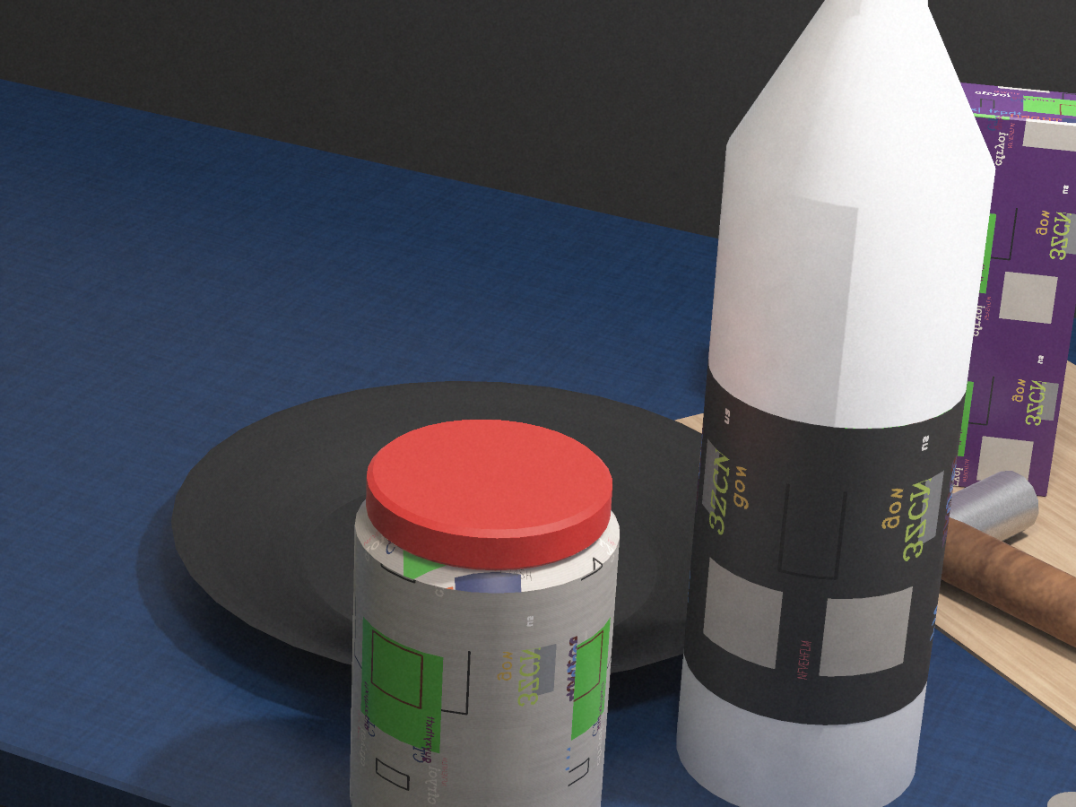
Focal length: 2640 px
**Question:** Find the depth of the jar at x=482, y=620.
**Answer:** around 84.0 centimetres

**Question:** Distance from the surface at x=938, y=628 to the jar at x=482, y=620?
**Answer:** around 27.5 centimetres

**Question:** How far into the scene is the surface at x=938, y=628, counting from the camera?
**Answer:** around 104.9 centimetres

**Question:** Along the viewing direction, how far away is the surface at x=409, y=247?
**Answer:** around 137.1 centimetres

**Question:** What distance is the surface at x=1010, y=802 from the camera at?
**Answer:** around 94.4 centimetres

